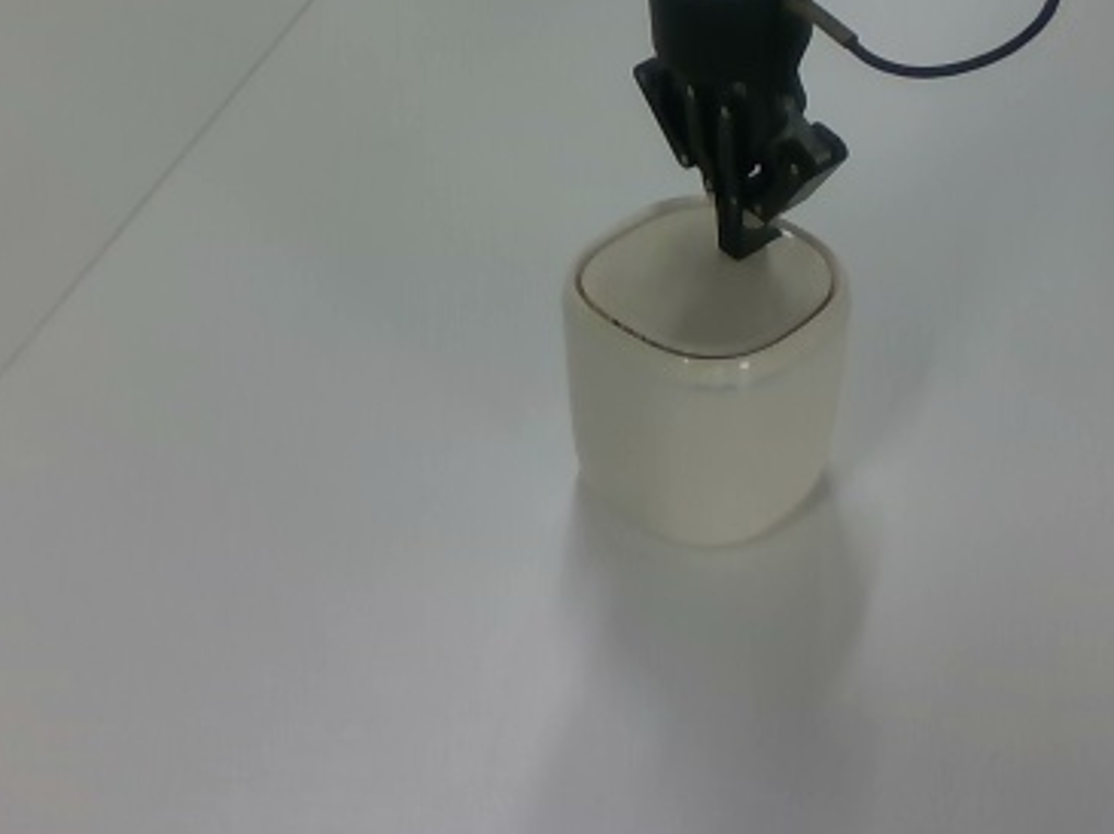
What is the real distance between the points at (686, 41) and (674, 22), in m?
0.010
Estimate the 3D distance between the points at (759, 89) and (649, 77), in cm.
8.8
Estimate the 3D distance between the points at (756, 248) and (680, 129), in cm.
7.1
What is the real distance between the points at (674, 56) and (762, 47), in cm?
4.2
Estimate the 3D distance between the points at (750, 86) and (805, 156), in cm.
4.1
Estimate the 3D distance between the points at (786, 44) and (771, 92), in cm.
2.5
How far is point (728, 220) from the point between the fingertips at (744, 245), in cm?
2.0
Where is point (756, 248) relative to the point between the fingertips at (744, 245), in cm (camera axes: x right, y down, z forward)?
0.3, 0.1, -2.0
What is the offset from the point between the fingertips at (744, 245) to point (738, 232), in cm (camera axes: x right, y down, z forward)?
-0.7, -0.7, -2.3
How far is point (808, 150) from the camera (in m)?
0.850
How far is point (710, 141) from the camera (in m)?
0.904
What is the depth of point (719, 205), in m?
0.929
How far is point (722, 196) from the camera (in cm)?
92.6
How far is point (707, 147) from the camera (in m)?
0.904
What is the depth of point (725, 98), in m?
0.877
